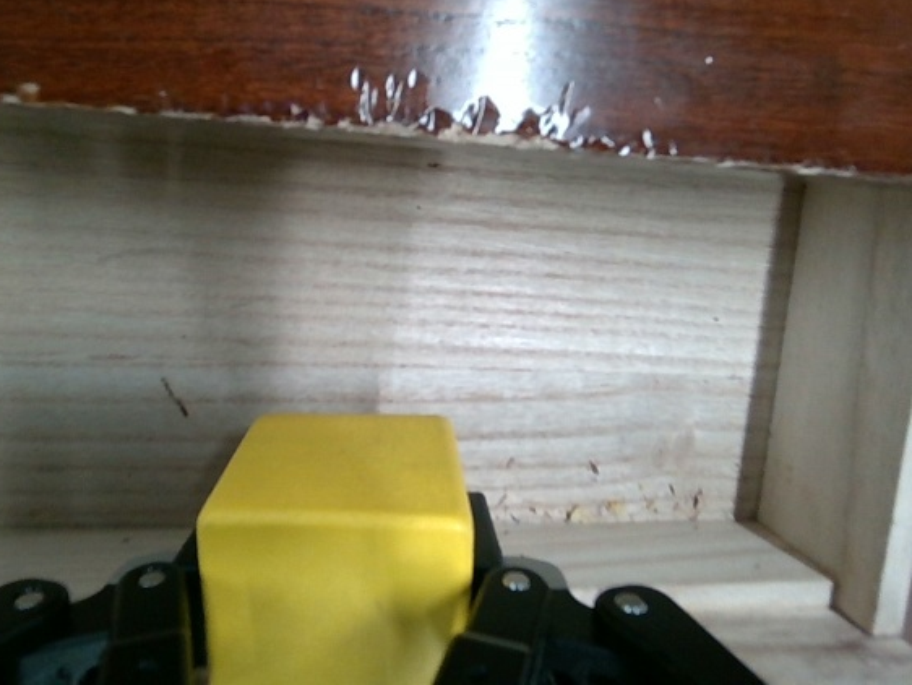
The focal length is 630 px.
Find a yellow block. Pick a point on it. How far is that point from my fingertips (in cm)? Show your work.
Where the fingertips would meet: at (355, 526), depth ≈ 16.4 cm
Yellow block: at (336, 518), depth ≈ 10.7 cm
Ahead = object depth - fingertip depth = 10.7 - 16.4 = -5.7 cm
Right of the fingertips ≈ 0.1 cm
Down from the fingertips ≈ -2.2 cm
Straight-line distance = √(ahead² + right² + down²) = √((-5.7)² + 0.1² + (-2.2)²) = 6.1 cm
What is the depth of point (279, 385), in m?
0.200
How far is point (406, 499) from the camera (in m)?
0.114
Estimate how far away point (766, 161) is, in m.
0.119
